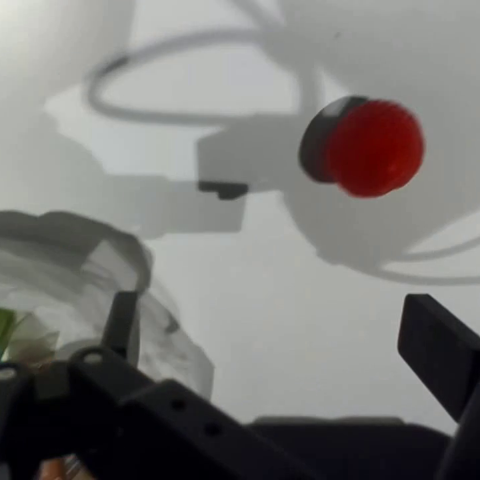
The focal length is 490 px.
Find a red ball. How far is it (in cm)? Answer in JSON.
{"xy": [377, 147], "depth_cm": 21.9}
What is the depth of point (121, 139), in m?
0.256
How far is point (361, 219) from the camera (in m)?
0.287
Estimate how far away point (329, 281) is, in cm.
30.9
